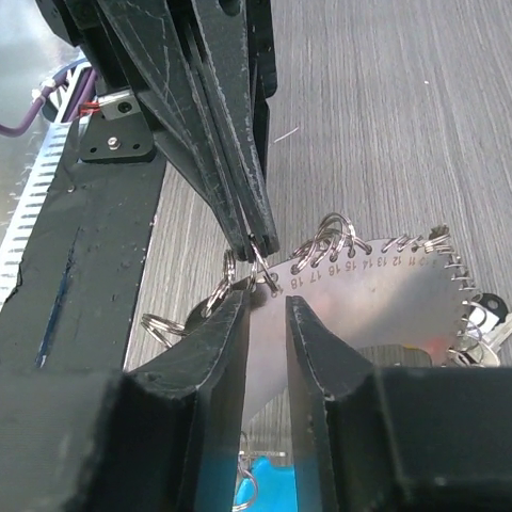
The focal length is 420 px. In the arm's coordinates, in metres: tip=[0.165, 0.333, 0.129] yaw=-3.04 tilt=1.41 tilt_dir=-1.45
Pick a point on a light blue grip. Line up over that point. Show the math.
Light blue grip: at (276, 496)
Going straight down, the gripper lands at: (271, 324)
Offset right in the picture ≈ -0.005 m
Offset up in the picture ≈ -0.059 m
Picture right, in the arm's axes = (cos(yaw), sin(yaw)) = (cos(-3.04), sin(-3.04)) = (-0.995, -0.101)
Picture up, in the arm's axes = (-sin(yaw), cos(yaw)) = (0.101, -0.995)
Move = offset right × picture right + offset up × picture up = -0.005 × (-0.995, -0.101) + (-0.059) × (0.101, -0.995) = (-0.001, 0.059) m
New position = tip + move = (0.165, 0.333) + (-0.001, 0.059) = (0.164, 0.392) m
Distance to move = √((-0.001)² + 0.059²) = 0.059 m
Lined up before the move (within 0.02 m)? 0.059 ≥ 0.02, so no
